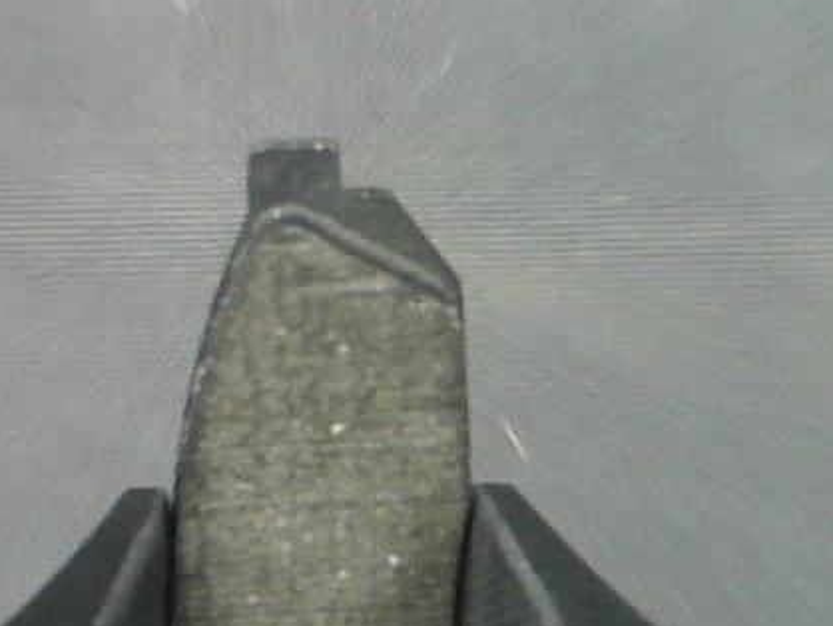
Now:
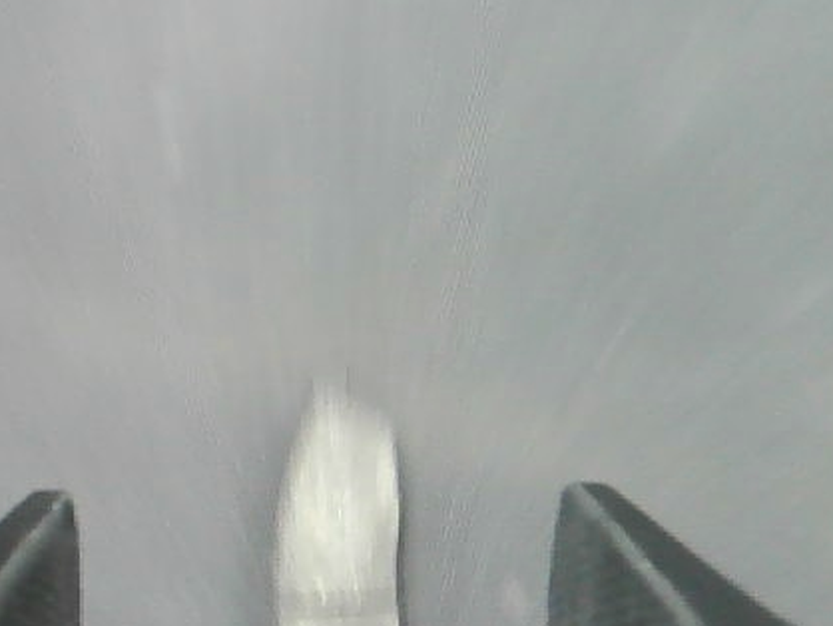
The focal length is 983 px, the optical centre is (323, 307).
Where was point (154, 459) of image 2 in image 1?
[142, 285]
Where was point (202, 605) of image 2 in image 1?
hidden
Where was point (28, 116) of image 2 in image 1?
out of view
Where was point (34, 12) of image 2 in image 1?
out of view
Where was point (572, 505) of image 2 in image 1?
on the gripper
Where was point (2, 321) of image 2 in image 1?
out of view
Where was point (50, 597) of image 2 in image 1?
on the gripper
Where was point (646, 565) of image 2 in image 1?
on the gripper
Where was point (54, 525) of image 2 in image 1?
on the gripper
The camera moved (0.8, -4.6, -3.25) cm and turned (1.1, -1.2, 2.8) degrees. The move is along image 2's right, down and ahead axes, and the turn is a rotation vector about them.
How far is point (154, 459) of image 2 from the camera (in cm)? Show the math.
Same point in image 1: (142, 285)
Lens distortion: small
Without the rotation = (142, 285) rotated by (-1.1, 1.2, -2.8) degrees = (163, 312)
Shift in y = 312 - 459 = -147 px
Pixels from centre = 312 - 307 = 5 px
Depth = (focal length · move down - pixels from centre · move ahead) / shift = (983 · (-4.6) - 5 · (-3.25)) / (-147) = (-4521.8 - (-16.25)) / (-147) = -4505.55 / (-147) = 30.7 cm
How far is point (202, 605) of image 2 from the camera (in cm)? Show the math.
Same point in image 1: hidden, so can't triangulate
Depth ≈ 29.5 cm
